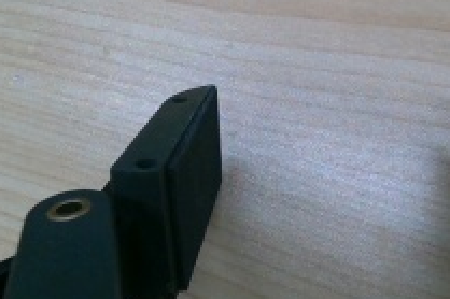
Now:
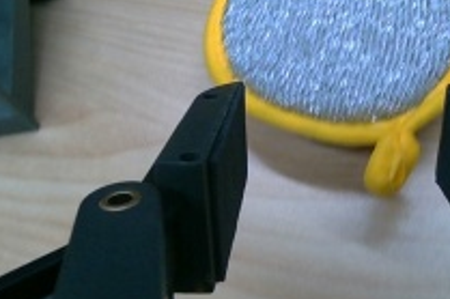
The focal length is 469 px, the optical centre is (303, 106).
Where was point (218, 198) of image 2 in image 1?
on the gripper
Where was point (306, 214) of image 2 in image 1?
out of view
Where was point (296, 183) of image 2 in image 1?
out of view
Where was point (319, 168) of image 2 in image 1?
out of view
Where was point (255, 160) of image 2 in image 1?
out of view
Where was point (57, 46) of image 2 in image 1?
out of view
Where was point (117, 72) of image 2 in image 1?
out of view
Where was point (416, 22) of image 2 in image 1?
out of view
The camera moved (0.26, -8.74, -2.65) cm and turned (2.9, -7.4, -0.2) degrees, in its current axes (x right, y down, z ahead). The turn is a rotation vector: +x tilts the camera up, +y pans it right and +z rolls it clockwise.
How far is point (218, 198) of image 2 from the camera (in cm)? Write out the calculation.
Match in image 1: it moves with the camera, so can't triangulate
Depth by eye ~ 7.9 cm
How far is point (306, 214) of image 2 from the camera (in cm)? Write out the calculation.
Match in image 1: out of view, so can't triangulate
Depth by eye ~ 17.6 cm
